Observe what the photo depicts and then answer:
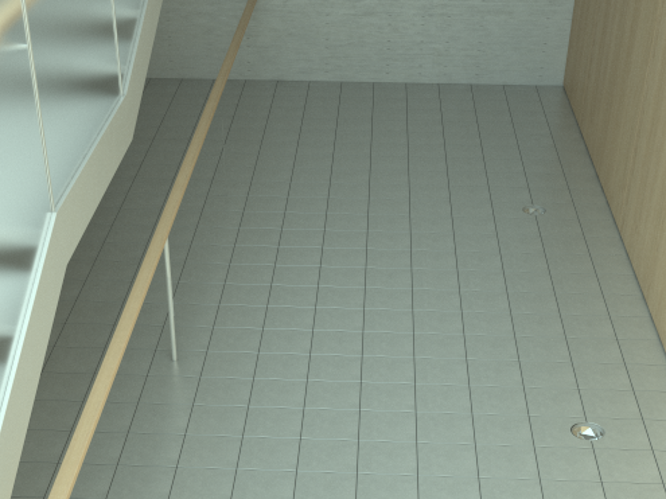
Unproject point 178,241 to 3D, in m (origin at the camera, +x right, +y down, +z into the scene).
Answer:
(-1.15, -0.04, 8.77)

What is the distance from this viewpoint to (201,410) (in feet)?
21.6

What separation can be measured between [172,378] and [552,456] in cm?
230

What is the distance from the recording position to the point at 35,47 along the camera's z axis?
4678 mm

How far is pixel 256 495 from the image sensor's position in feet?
19.1

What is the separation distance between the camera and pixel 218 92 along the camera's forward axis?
9.08 meters

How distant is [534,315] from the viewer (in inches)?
305

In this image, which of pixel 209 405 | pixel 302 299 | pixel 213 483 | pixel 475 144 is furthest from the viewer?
pixel 475 144

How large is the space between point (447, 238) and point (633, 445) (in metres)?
2.91

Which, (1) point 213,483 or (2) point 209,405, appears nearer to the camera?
(1) point 213,483

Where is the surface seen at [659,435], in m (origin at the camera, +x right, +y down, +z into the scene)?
(1.83, 1.02, 6.41)

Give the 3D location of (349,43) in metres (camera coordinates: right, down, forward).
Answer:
(0.15, -1.93, 12.28)

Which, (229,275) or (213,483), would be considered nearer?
(213,483)

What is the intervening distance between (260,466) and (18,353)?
2109 mm

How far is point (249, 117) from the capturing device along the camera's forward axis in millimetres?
11367

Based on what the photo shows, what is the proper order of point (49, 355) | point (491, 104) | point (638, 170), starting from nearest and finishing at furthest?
point (49, 355) < point (638, 170) < point (491, 104)

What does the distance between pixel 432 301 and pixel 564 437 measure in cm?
179

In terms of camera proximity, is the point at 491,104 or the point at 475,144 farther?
the point at 491,104

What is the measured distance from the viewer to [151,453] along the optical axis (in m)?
6.16

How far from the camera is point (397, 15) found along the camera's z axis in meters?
12.2

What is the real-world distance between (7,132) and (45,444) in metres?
2.47

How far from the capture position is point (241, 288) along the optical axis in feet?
26.4

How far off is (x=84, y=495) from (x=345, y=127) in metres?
5.99
